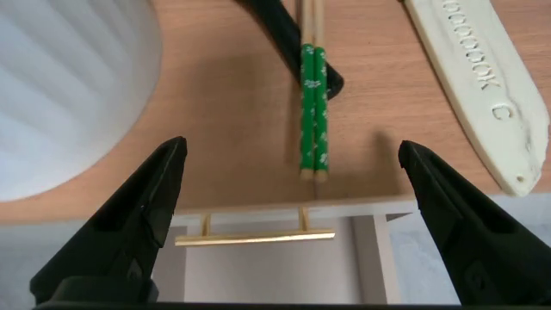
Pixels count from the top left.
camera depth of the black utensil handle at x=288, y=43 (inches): 6.7
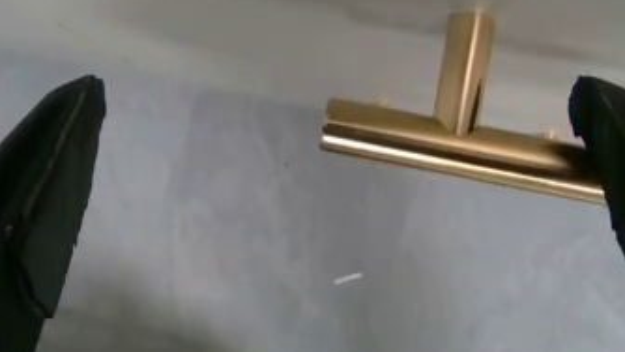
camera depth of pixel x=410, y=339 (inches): 21.1
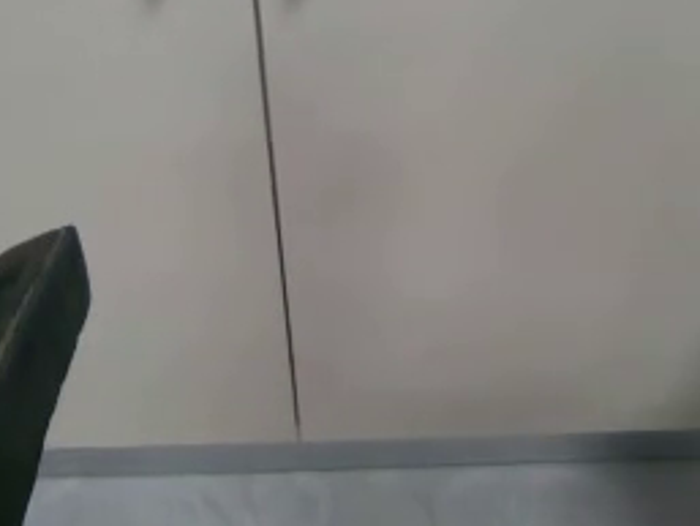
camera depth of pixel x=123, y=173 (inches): 22.9
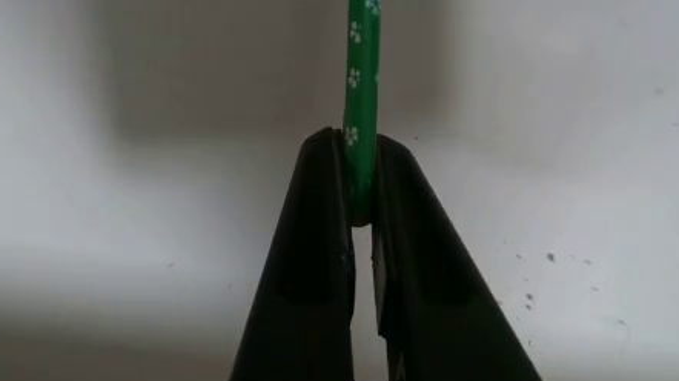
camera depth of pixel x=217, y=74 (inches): 5.8
